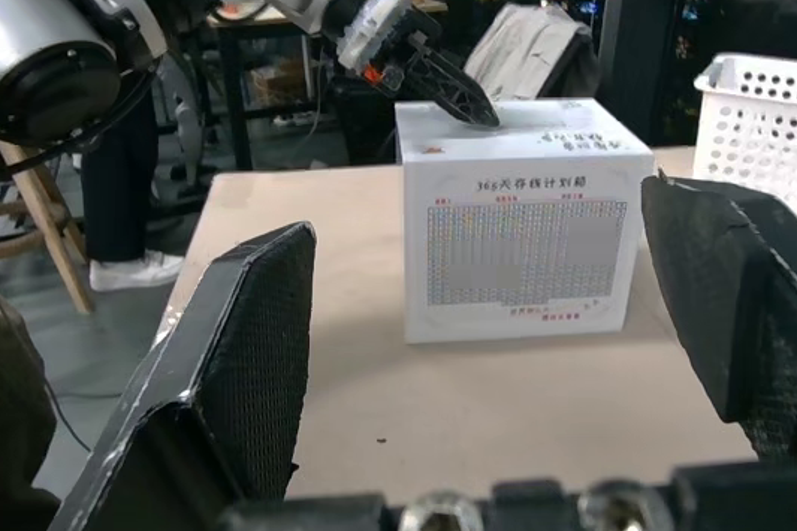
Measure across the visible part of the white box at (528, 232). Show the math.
Physical span ≈ 18.5 cm
Edge pixels: (523, 101), (533, 336)
Span in the image = √((533 - 523)² + (336 - 101)²) = 235 px
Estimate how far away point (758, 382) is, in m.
0.07
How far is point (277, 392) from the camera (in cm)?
7.9
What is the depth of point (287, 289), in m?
0.09
